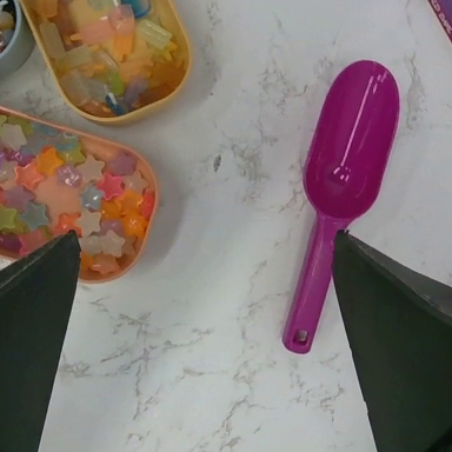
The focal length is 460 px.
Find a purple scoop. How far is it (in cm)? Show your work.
Location: (352, 139)
Edges: (292, 351), (374, 63)
Apparent span = √((374 − 292)² + (351 − 63)²) = 299 px
Actual span ≈ 23.0 cm
Distance from the camera = focal length × actual span ÷ apparent span = 460 × 23.0 ÷ 299 = 35.4 cm
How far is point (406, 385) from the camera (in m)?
0.094
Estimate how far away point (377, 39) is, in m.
0.399
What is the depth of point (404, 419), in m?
0.095
